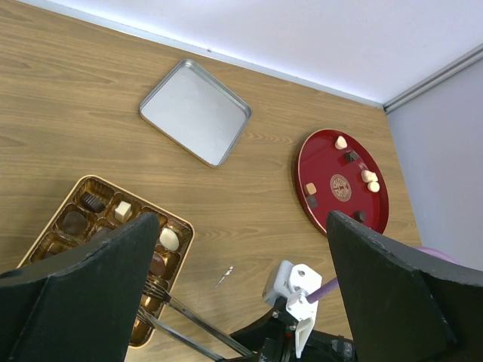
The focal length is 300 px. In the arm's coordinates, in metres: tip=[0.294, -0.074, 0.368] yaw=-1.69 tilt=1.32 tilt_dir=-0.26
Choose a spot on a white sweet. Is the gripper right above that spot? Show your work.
White sweet: at (168, 239)
Going straight down, the gripper lands at: (132, 277)
Gap right in the image ≈ 0.042 m
Gap up in the image ≈ 0.057 m
Image right, in the arm's axes = (cos(yaw), sin(yaw)) = (cos(-1.69), sin(-1.69)) = (-0.119, -0.993)
Image up, in the arm's axes = (-sin(yaw), cos(yaw)) = (0.993, -0.119)
Move = gap right × image right + gap up × image up = 0.042 × (-0.119, -0.993) + 0.057 × (0.993, -0.119) = (0.052, -0.048) m
New position = tip + move = (0.294, -0.074) + (0.052, -0.048) = (0.346, -0.122) m
Length of the move = √(0.052² + (-0.048)²) = 0.071 m
Lined up (within 0.02 m)? 0.071 ≥ 0.02, so no
